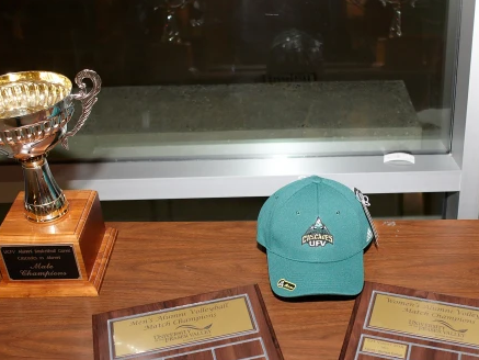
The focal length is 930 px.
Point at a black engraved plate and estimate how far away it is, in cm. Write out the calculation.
Position in the image: (41, 262)
Endpoints: (3, 259), (77, 265)
Size in the image = sqrt((77 - 3)^2 + (265 - 259)^2) = 74 px
True size: about 11.1 cm
Distance from the camera = focal length * true size / size in the image = 930 * 11.1 / 74 = 139.5 cm
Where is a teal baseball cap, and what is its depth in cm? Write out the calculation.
Position in the image: (315, 238)
Endpoints: (301, 179), (326, 293)
Size in the image = sqrt((326 - 301)^2 + (293 - 179)^2) = 117 px
True size: about 17.5 cm
Distance from the camera = focal length * true size / size in the image = 930 * 17.5 / 117 = 139.1 cm
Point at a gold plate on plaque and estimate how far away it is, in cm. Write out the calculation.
Position in the image: (181, 326)
Endpoints: (112, 340), (249, 313)
Size in the image = sqrt((249 - 112)^2 + (340 - 313)^2) = 140 px
True size: about 20.2 cm
Distance from the camera = focal length * true size / size in the image = 930 * 20.2 / 140 = 134.2 cm
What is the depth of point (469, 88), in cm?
164.4
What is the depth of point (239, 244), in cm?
154.2
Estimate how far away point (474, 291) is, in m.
1.43
